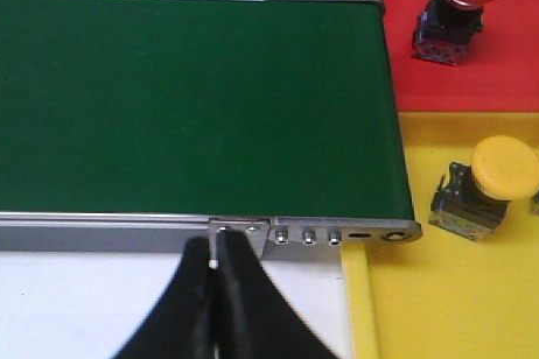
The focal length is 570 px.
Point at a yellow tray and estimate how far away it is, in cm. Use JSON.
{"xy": [468, 328], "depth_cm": 33.7}
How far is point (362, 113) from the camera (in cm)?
33.1
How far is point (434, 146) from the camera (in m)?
0.395
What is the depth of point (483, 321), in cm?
33.9
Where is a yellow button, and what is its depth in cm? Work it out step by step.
Pixel: (508, 168)
Edges: (507, 136), (507, 199)
Span in the image = 199 − 136 = 63 px
Real span ≈ 3.5 cm
Distance = focal length × real span ÷ span in the image = 570 × 3.5 ÷ 63 = 31.7 cm
